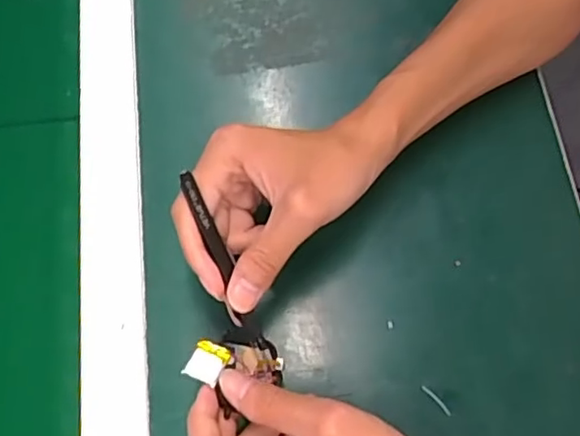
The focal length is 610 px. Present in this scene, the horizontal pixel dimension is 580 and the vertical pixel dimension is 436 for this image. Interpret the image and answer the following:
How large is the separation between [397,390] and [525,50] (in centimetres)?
24.4

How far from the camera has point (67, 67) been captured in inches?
18.50

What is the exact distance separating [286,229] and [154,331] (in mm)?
127

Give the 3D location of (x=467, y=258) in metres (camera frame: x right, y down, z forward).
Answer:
(0.118, 0.027, 0.408)

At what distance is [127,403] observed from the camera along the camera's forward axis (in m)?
0.38

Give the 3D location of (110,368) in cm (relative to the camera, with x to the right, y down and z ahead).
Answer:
(-11.3, 9.5, 38.8)

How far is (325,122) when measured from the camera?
44.8cm

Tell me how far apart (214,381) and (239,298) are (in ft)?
0.15

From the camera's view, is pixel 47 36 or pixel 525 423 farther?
pixel 47 36

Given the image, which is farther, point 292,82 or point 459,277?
point 292,82

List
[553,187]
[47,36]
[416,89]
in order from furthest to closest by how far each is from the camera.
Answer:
[47,36], [553,187], [416,89]

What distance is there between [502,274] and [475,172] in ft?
0.25

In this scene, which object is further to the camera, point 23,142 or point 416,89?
point 23,142

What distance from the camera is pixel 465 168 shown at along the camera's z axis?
431 mm

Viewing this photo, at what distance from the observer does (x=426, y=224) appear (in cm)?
41.9

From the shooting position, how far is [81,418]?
37.9 cm

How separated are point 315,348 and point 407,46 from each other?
0.24m

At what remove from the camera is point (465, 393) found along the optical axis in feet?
1.24

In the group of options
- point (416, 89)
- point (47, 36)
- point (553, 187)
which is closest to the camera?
point (416, 89)

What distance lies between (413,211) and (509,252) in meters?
0.07

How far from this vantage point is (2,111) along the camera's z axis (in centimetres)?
45.3

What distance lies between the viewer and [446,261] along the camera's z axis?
1.341 feet

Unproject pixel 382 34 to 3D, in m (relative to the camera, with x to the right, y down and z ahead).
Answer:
(0.071, -0.142, 0.475)
